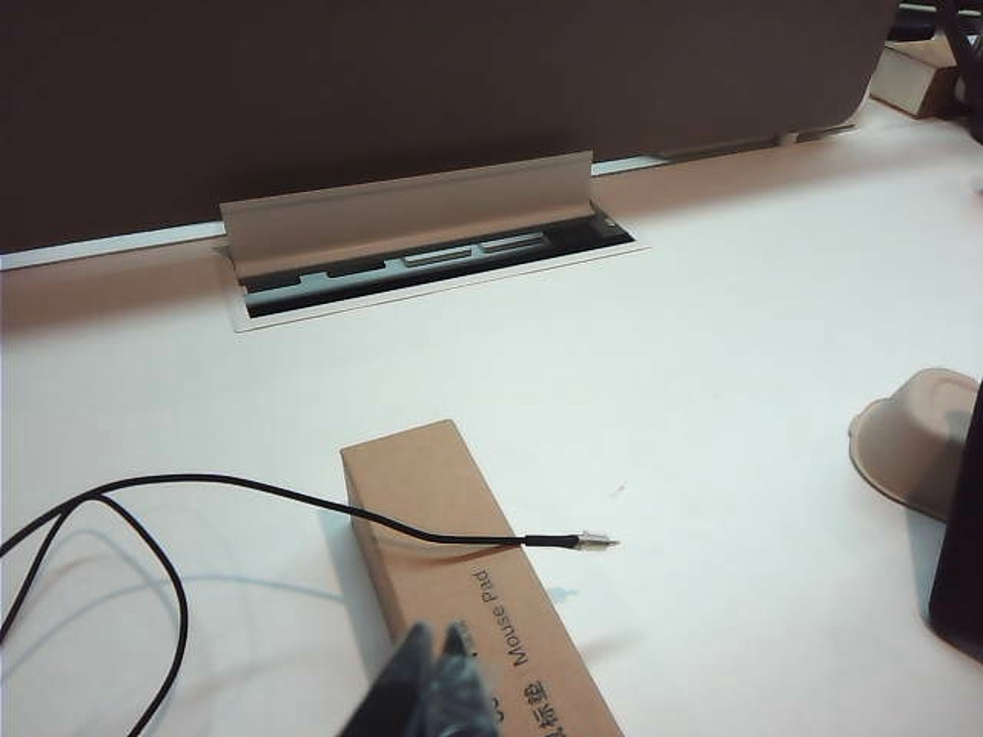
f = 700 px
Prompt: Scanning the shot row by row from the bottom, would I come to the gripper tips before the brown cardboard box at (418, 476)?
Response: Yes.

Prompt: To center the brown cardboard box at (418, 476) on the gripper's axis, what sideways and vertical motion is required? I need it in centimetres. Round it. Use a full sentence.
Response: The sideways and vertical offset from the gripper's axis to the brown cardboard box at (418, 476) is 4 cm to the left and 15 cm down.

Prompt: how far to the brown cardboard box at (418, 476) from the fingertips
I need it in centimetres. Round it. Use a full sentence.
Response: Measured from the fingertips, the brown cardboard box at (418, 476) is 28 cm away.

